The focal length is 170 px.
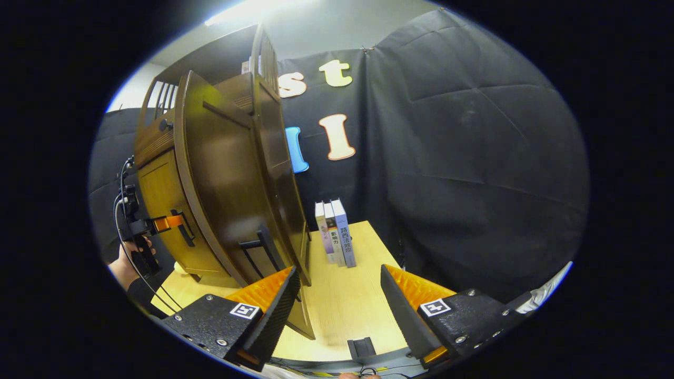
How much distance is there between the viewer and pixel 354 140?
8.81 inches

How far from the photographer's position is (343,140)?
0.732 feet

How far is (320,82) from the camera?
20.6cm

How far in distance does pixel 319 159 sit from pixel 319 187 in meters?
0.045

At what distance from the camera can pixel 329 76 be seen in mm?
203

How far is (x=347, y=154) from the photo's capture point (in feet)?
0.745

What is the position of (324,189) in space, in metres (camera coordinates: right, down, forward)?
(-0.019, -0.007, 0.234)

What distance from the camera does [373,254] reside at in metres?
0.129

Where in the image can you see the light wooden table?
(342, 295)

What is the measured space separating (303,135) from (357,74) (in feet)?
0.485

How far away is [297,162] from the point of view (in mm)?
217

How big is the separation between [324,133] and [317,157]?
0.039m

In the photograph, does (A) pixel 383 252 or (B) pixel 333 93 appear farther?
(B) pixel 333 93

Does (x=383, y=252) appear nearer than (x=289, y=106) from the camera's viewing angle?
Yes

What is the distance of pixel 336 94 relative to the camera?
21.0 cm

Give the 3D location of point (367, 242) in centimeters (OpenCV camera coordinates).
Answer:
(2.7, 5.2, 14.7)

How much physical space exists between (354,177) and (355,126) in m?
0.082
